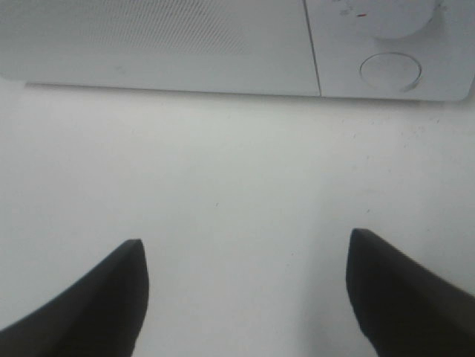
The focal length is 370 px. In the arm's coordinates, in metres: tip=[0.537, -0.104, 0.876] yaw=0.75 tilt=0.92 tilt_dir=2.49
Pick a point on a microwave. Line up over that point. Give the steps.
Microwave: pixel (350, 48)
Where the gripper would land: (279, 320)
Error right in the picture: about 0.061 m
Error up in the picture: about 0.139 m
Picture right, in the arm's axes = (cos(yaw), sin(yaw)) = (cos(0.75), sin(0.75)) = (0.732, 0.682)
Picture up, in the arm's axes = (-sin(yaw), cos(yaw)) = (-0.682, 0.732)
Move = error right * picture right + error up * picture up = 0.061 * (0.732, 0.682) + 0.139 * (-0.682, 0.732) = (-0.050, 0.143) m
Target = tip + move = (0.537, -0.104) + (-0.050, 0.143) = (0.487, 0.039) m
Length of the move = sqrt((-0.050)^2 + 0.143^2) = 0.151 m
Lined up to begin with (within 0.02 m)? 0.151 >= 0.02, so no
